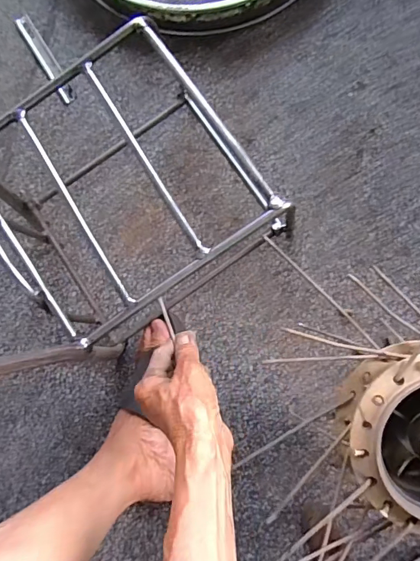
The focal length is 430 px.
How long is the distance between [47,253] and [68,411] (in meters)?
0.230

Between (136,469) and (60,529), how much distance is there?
0.376 ft

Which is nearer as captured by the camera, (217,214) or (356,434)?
(356,434)

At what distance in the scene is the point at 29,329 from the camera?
2.046ft

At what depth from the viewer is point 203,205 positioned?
61.4 centimetres

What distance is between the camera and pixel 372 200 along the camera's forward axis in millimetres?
585

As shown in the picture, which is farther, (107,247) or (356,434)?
(107,247)

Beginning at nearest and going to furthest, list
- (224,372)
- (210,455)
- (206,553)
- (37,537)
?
(206,553)
(210,455)
(37,537)
(224,372)

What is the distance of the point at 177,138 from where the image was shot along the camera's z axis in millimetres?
632

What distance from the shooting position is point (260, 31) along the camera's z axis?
63.3 cm

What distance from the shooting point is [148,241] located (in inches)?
24.36

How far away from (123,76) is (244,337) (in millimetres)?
434

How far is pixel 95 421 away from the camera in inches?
23.58

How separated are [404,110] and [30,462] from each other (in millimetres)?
719

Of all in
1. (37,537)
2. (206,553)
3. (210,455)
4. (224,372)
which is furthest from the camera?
(224,372)

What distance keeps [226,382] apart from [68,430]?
0.768 ft

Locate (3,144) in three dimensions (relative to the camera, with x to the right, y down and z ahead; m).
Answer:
(-0.322, -0.212, 0.667)

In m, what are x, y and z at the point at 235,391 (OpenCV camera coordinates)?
(0.035, 0.151, 0.583)

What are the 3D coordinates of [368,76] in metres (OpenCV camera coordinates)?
(0.225, -0.289, 0.607)

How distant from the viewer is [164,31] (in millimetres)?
642

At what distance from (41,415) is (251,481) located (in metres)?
0.307

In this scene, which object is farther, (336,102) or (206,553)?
(336,102)

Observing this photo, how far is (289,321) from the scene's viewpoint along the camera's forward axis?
58.3 cm
